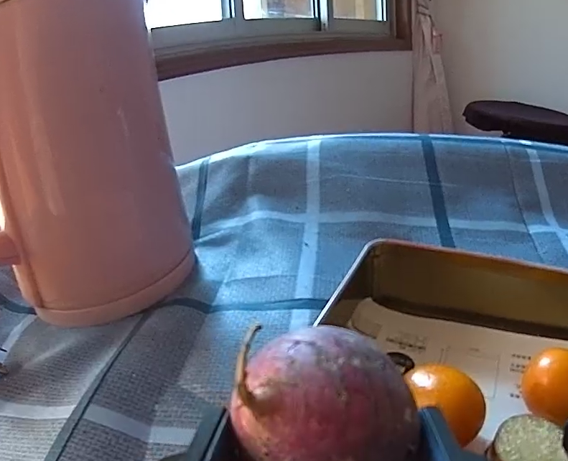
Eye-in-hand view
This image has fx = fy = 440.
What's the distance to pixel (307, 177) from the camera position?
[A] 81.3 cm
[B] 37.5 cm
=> B
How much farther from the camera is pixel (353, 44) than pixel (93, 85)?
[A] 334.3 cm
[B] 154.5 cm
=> B
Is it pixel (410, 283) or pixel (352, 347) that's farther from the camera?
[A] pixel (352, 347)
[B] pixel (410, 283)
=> B
